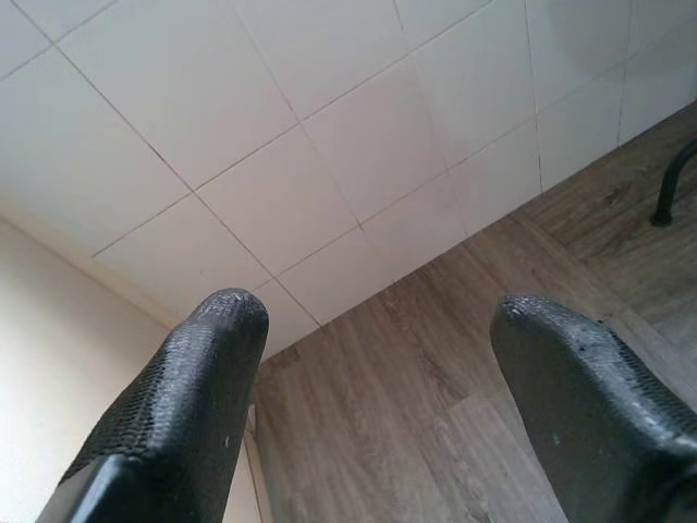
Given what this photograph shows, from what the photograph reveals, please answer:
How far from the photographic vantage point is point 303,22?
1.913 ft

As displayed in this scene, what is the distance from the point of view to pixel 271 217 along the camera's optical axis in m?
0.78

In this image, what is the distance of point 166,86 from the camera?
1.886ft

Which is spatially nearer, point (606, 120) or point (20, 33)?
point (20, 33)

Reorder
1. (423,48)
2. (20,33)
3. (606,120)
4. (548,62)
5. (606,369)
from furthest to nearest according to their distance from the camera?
(606,120) > (548,62) > (423,48) > (20,33) > (606,369)

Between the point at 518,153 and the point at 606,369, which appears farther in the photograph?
the point at 518,153

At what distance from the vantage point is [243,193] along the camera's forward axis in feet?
2.38

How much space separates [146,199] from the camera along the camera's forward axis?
67.2 cm

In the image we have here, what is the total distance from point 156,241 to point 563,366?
74.6 cm

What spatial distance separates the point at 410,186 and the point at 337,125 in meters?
0.21

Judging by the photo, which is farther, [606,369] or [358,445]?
[358,445]

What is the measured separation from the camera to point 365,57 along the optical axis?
644 mm

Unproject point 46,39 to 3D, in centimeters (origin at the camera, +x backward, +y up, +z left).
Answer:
(-50.0, 25.2, 34.5)

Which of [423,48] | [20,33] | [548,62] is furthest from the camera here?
[548,62]

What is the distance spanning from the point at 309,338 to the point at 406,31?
0.65m

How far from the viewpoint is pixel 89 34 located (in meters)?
0.51

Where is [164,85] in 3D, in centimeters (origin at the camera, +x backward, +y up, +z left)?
(-57.3, 22.9, 24.2)

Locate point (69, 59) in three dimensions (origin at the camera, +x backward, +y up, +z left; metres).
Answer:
(-0.519, 0.238, 0.332)

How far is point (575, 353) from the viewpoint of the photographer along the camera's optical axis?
7.0 centimetres

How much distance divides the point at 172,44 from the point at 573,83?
70.1 centimetres

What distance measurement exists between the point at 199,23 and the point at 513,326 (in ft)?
1.92

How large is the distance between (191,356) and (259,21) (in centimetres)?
59.8

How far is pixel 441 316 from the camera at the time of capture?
91.1cm
